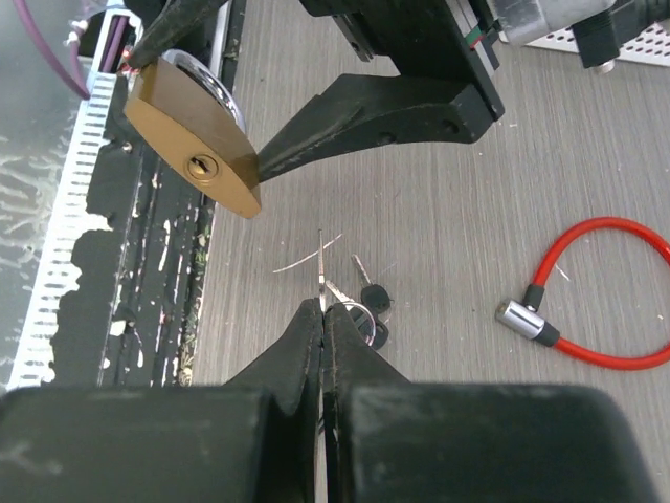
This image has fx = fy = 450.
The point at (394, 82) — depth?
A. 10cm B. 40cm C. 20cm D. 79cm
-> C
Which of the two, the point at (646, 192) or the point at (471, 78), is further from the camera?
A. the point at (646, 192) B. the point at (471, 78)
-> A
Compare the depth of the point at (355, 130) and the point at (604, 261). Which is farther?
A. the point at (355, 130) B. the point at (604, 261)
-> B
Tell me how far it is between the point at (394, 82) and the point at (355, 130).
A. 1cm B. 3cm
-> B
